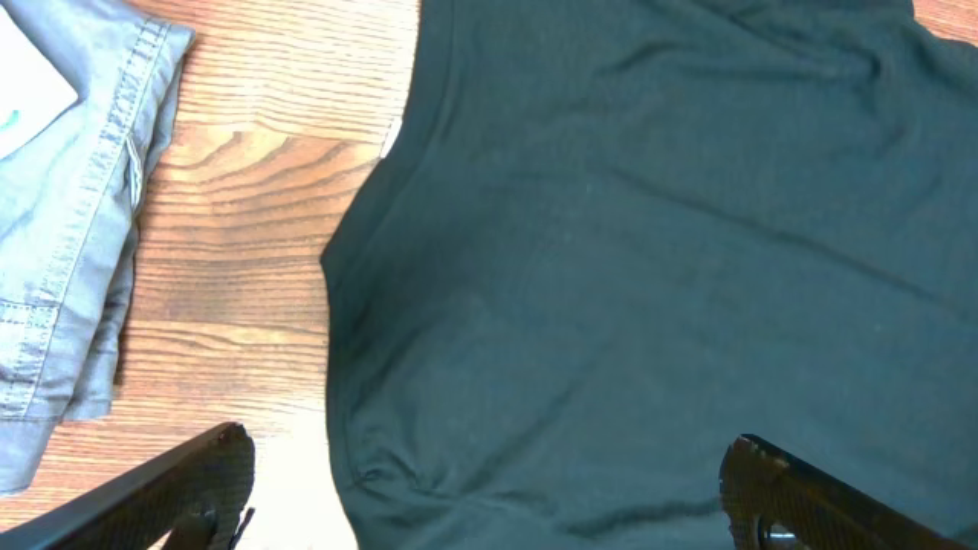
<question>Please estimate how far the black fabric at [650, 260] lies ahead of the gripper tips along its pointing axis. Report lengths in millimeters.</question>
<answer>Roughly 253 millimeters</answer>
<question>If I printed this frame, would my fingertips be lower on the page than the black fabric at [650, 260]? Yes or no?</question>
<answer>Yes</answer>
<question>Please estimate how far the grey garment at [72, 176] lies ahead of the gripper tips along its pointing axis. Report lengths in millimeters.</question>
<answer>Roughly 166 millimeters</answer>
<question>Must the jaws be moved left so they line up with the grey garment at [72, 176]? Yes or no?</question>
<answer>Yes</answer>
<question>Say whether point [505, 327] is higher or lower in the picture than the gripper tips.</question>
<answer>Higher</answer>
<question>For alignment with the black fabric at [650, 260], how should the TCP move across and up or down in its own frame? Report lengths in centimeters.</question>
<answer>11.4 centimeters to the right / 7.3 centimeters down</answer>
